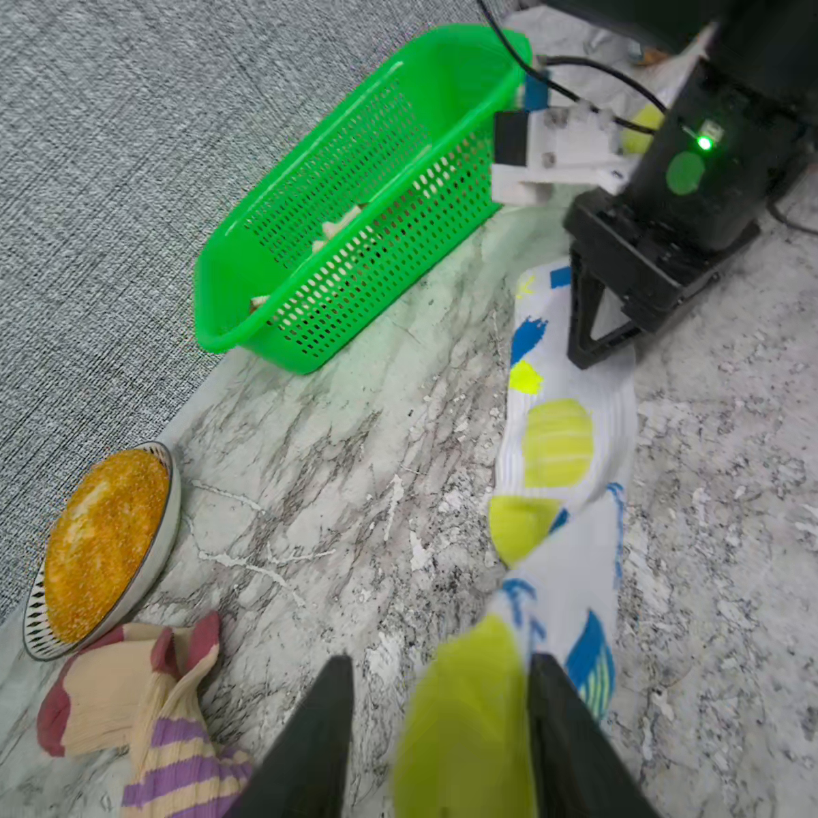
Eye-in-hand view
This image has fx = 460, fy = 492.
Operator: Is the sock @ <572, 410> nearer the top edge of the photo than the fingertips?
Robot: yes
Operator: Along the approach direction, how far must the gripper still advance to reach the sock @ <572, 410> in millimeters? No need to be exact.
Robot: 191 millimetres
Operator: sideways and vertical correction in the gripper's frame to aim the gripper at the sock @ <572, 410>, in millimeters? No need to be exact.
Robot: right: 88 millimetres, down: 36 millimetres
